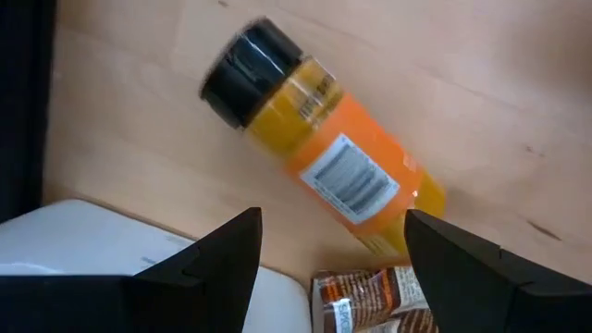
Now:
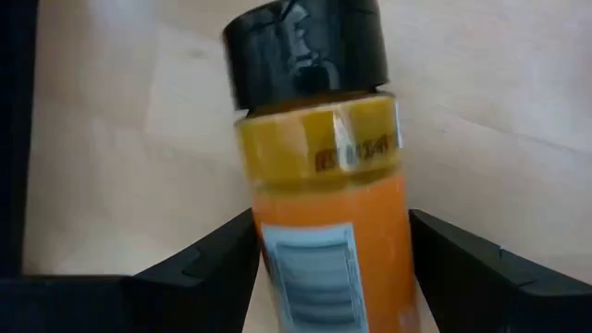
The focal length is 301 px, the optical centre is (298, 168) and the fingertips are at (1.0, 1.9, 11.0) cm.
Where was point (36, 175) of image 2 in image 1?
[57, 102]
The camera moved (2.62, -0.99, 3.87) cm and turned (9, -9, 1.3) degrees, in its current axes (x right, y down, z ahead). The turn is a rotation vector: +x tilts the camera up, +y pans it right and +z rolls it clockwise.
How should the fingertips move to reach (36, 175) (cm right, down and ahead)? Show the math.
Same point in image 1: (57, 102)
Lens distortion: small
Corrected for the turn = (57, 102) rotated by (-9, 9, -1.3) degrees = (129, 159)
Parallax in x = 129 - 36 = 93 px
Pixels from centre = 129 - 298 = -169 px
Depth = (focal length · move right - pixels from centre · move ahead) / parallax = (301 · 2.62 - (-169) · 3.87) / 93 = (788.62 - (-654.03)) / 93 = 1442.65 / 93 = 15.5 cm
Right of the camera ≈ -13.7 cm
Down from the camera ≈ 0.3 cm
From the fingertips = (right, down, depth) - fingertips = (-13.7, 0.3, 15.5) - (1.0, 1.9, 11.0) = (-14.7, -1.6, 4.5) cm
Between the fingers? no
